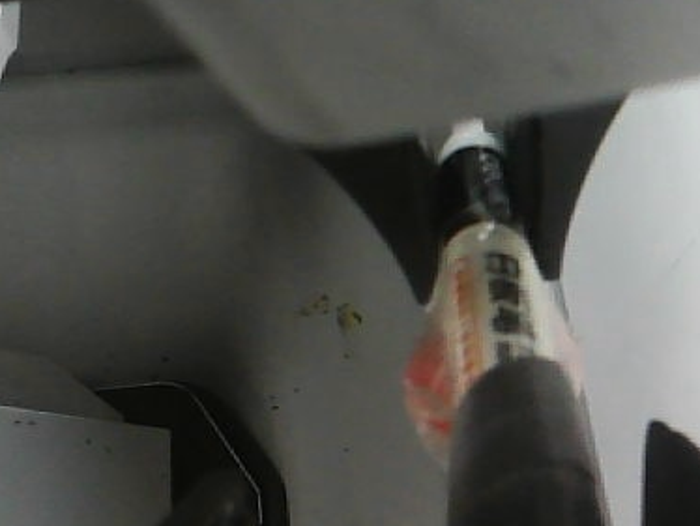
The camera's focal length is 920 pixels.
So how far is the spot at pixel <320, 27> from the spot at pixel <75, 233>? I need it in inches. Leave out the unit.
46.6

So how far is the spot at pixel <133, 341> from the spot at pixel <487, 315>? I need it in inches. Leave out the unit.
41.0

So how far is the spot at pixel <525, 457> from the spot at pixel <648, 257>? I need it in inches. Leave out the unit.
12.3

